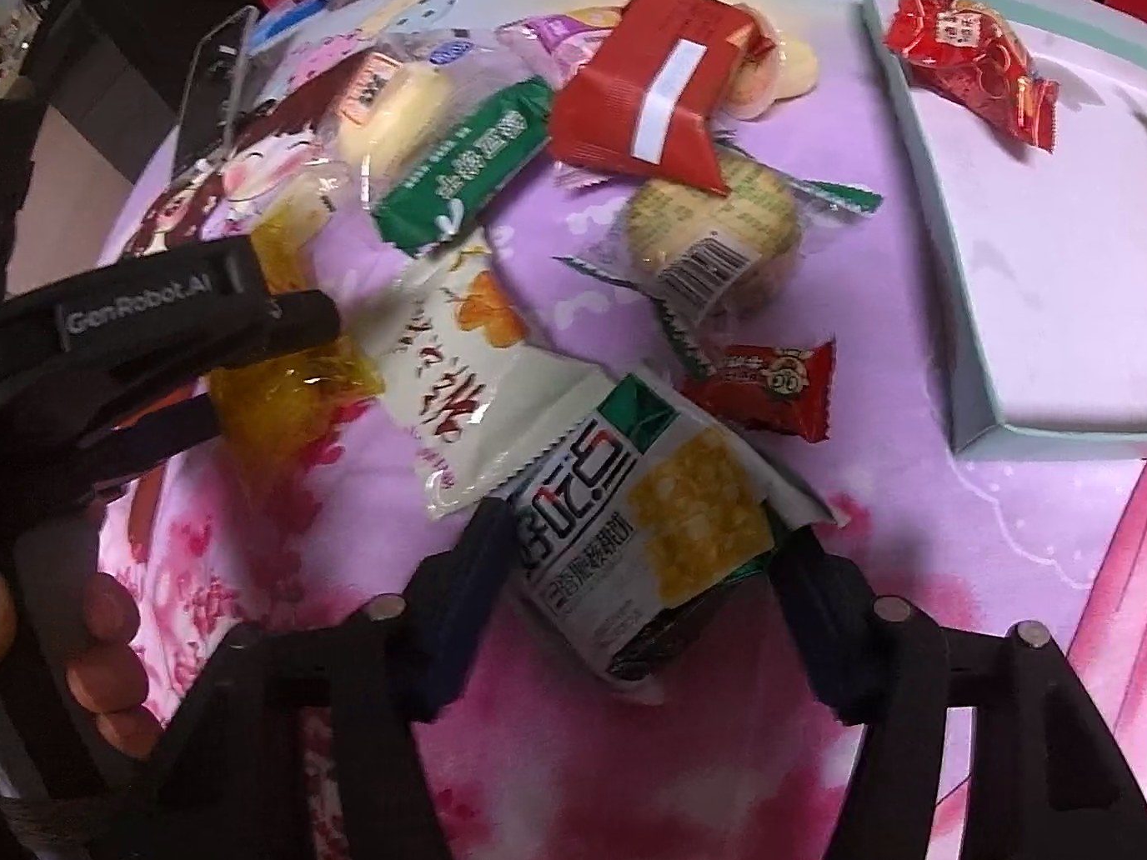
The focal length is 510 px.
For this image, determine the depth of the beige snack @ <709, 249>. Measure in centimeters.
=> 13.4cm
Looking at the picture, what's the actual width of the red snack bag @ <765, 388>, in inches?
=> 0.8in
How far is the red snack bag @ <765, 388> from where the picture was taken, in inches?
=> 4.8in
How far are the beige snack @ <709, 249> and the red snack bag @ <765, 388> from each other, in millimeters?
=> 40mm
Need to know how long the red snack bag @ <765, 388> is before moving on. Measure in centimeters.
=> 3.2cm
